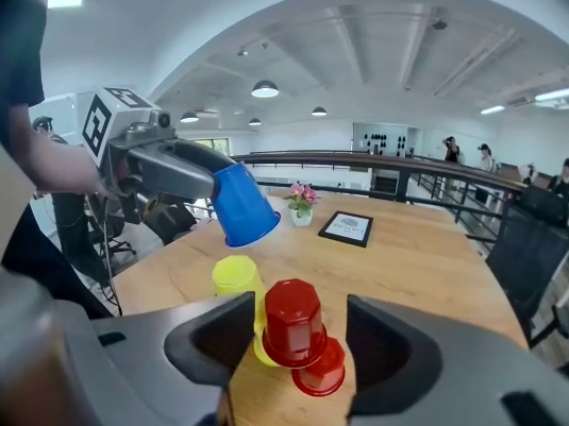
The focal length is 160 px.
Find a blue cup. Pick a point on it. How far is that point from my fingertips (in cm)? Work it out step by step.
Where the fingertips would meet: pixel (291, 294), depth ≈ 10.7 cm
Blue cup: pixel (247, 217), depth ≈ 15.0 cm
Forward = object depth - fingertip depth = 15.0 - 10.7 = 4.3 cm
Right of the fingertips ≈ -4.4 cm
Down from the fingertips ≈ -5.4 cm
Straight-line distance = sqrt(forward^2 + right^2 + down^2) = sqrt(4.3^2 + (-4.4)^2 + (-5.4)^2) = 8.2 cm
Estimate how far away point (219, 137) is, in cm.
522.2
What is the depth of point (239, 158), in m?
1.287
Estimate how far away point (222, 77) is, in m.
3.301
